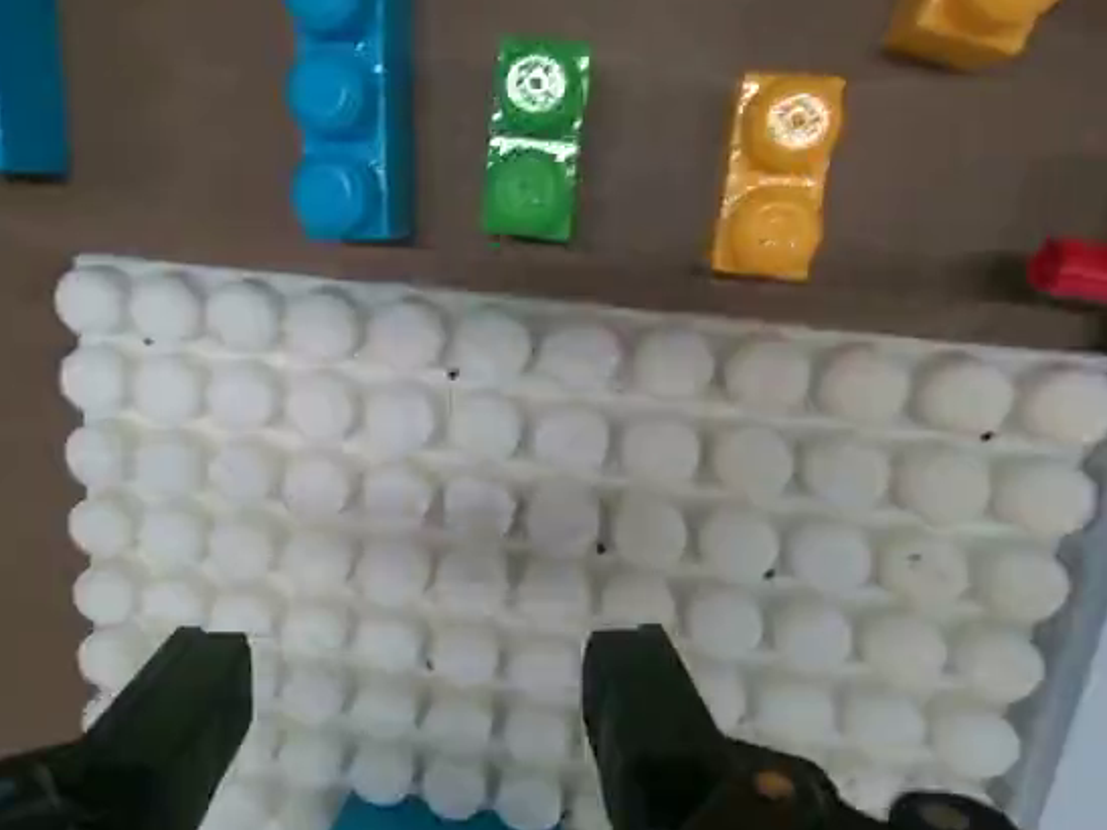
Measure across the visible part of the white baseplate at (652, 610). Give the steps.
Real size: about 37.2 cm
Opposite edges: (83, 555), (1039, 649)
Size in pixels = sqrt((1039 - 83)^2 + (649 - 555)^2) = 961 px
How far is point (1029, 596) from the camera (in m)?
0.264
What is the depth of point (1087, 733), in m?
0.282
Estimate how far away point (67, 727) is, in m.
0.395
